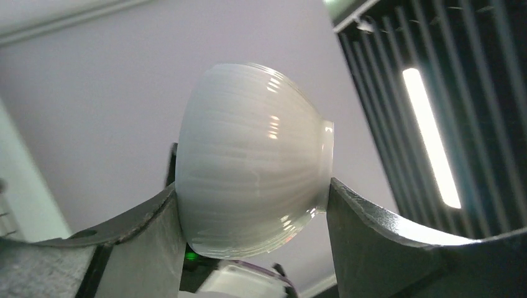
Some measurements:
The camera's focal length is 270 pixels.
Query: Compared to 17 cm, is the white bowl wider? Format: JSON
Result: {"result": false}
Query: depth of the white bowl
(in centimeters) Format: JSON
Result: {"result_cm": 11.9}
